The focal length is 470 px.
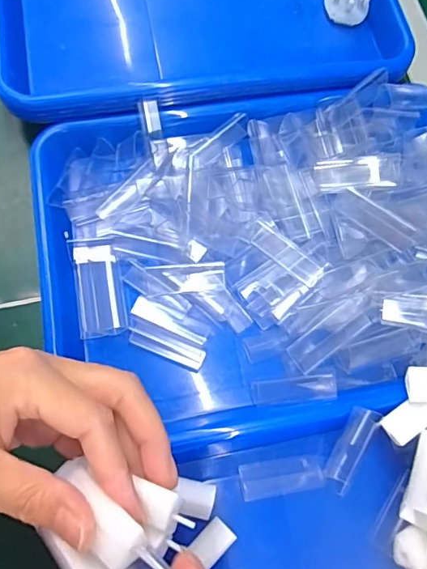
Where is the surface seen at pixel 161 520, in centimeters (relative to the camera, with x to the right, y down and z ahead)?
(-2.3, 10.7, 21.0)

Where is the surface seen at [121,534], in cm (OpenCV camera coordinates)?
(-3.7, 10.4, 19.2)

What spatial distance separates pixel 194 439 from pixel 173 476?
0.197 feet

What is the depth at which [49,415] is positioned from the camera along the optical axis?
0.20 m

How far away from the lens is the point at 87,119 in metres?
0.36

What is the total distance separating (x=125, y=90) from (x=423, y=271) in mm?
252

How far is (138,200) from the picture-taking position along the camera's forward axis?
0.35 m

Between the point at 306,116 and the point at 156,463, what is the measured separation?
28.1 centimetres

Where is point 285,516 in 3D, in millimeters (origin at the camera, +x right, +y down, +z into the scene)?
(46, 148, 290)

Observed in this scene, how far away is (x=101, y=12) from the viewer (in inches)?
16.39

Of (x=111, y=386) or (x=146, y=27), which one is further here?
(x=146, y=27)

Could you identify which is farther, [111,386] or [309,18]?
[309,18]

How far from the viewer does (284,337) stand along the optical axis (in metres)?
0.32

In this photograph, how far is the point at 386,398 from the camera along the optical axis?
0.29 m

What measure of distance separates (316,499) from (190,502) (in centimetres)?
8.1

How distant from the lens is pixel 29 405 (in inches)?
7.92

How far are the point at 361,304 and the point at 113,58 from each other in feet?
0.93

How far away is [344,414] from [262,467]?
0.209 ft

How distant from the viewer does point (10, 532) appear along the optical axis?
0.29 metres

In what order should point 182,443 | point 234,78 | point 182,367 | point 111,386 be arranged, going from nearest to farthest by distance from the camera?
point 111,386 < point 182,443 < point 182,367 < point 234,78

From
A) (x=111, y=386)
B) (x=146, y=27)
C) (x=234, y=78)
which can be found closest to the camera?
(x=111, y=386)

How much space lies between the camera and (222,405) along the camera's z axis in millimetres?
316

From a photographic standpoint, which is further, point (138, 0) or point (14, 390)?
point (138, 0)
